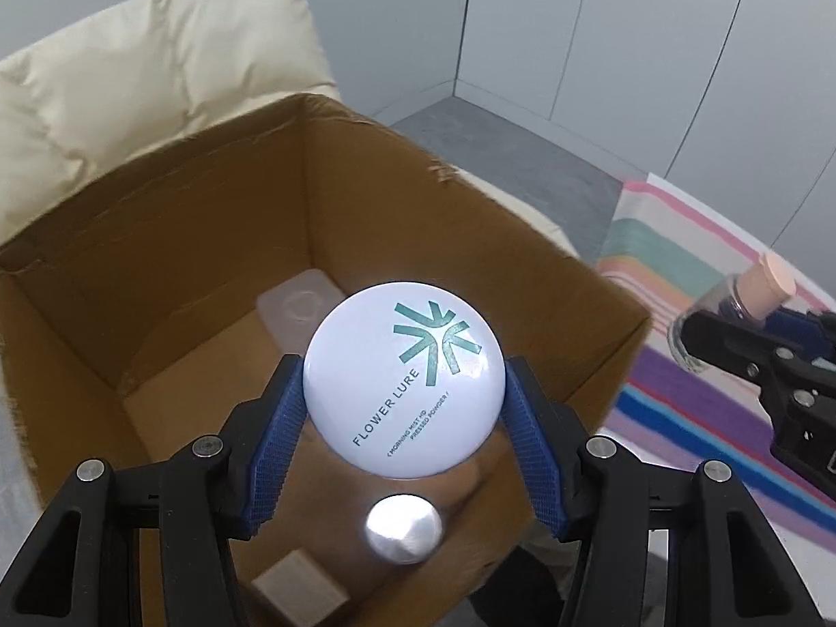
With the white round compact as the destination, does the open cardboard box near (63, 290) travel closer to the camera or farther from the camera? closer
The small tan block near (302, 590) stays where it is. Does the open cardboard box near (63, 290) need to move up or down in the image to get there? down
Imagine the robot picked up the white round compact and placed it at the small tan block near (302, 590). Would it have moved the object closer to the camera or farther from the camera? farther
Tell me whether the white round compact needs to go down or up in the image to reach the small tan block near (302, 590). down
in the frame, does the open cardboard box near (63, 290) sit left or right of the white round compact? left
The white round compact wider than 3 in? no
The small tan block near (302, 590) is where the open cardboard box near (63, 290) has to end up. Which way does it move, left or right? right
